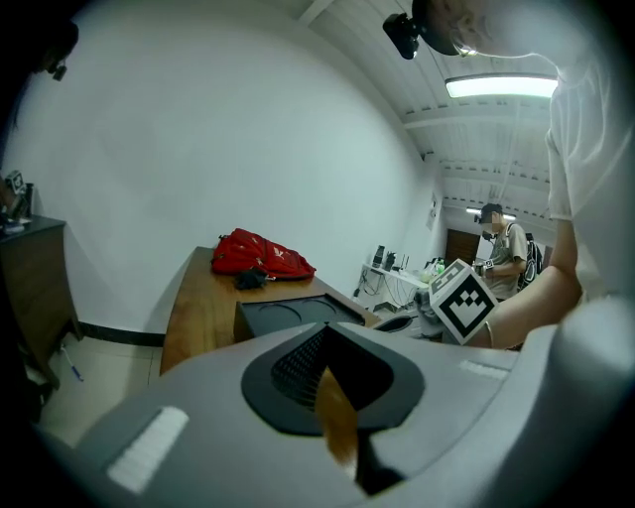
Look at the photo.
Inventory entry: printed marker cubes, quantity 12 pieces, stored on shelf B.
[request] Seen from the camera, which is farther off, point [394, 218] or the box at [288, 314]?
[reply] Point [394, 218].
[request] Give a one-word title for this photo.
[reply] Workspace
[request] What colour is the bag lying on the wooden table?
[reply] The bag is red.
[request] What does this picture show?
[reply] A wide-angle view of a white-walled room with a wooden table, people working, and part of a gripper in the foreground.
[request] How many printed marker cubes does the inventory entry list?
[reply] 12 pieces
